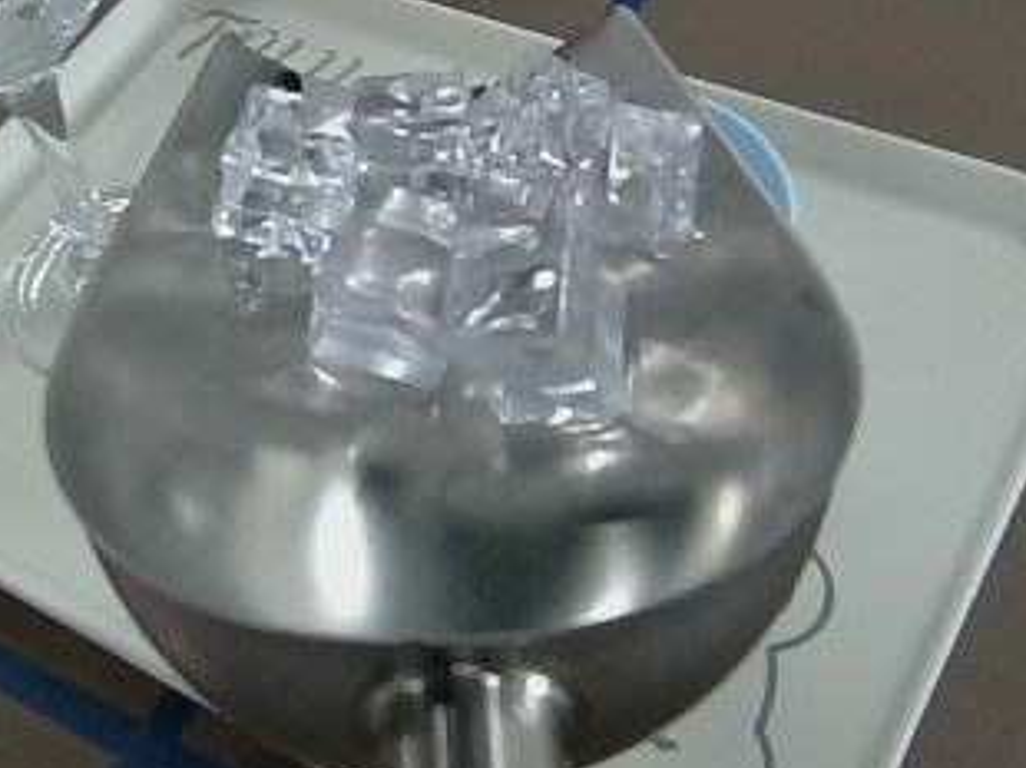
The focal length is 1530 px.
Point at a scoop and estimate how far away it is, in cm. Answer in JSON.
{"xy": [448, 600], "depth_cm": 15.5}
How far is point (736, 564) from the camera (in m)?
0.160
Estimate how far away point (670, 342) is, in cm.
17.9
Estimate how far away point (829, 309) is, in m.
0.188
